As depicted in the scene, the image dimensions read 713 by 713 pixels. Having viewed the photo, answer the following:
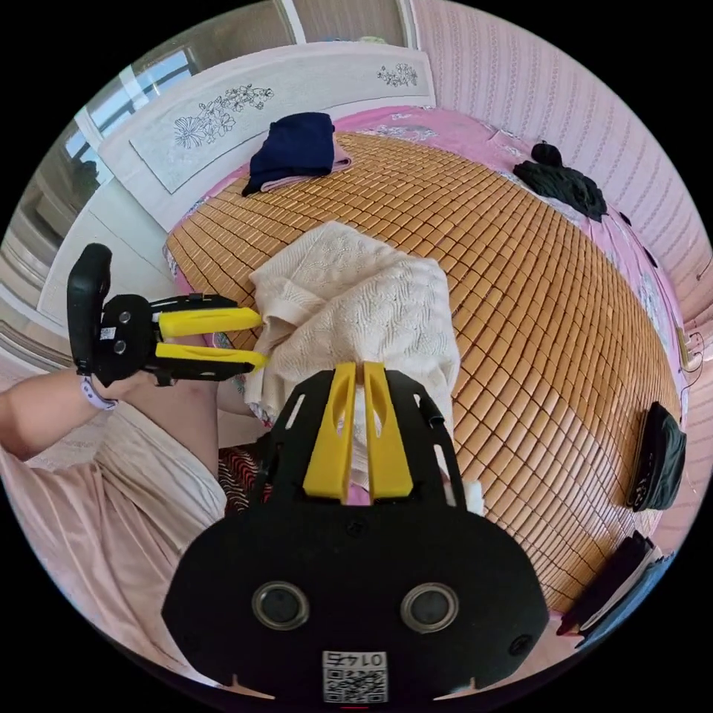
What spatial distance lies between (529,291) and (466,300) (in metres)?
0.115

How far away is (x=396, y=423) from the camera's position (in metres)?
0.079

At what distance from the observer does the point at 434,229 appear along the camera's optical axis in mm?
274

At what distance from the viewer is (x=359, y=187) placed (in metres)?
0.322

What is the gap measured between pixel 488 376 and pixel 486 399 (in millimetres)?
25

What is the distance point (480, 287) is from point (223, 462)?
505 mm

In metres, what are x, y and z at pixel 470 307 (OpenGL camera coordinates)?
(0.143, 0.071, -0.234)

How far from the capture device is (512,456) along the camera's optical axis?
0.586 ft

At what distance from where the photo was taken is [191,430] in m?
0.235

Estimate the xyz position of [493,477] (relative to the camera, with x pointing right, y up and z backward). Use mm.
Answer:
(147, -122, -176)

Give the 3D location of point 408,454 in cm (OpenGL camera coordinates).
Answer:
(1.8, -3.2, -6.7)

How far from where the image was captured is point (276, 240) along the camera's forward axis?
0.302 meters

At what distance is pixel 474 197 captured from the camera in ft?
0.950

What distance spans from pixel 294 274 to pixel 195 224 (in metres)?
0.456

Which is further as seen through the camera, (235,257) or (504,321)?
(235,257)

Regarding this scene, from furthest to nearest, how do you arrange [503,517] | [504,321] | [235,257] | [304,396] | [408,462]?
[235,257], [504,321], [503,517], [304,396], [408,462]

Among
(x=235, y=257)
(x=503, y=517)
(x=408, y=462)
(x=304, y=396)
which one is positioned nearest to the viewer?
(x=408, y=462)

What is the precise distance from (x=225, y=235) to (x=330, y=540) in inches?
19.91

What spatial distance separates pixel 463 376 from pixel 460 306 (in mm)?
89

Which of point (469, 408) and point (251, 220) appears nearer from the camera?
point (469, 408)

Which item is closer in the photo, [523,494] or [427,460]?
[427,460]

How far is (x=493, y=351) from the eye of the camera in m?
0.214

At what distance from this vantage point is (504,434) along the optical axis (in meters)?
0.187
